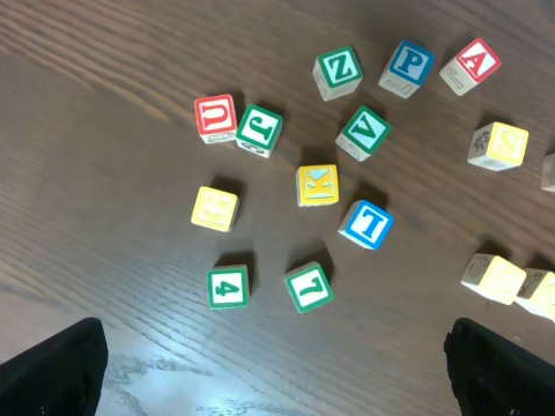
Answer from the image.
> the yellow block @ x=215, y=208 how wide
I'd say 3.1 cm.
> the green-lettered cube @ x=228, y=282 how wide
I'd say 3.0 cm.
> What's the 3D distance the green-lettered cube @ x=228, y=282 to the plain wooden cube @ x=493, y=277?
Roughly 20.8 cm.
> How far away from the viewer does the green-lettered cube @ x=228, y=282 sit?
I'd estimate 29.1 cm.
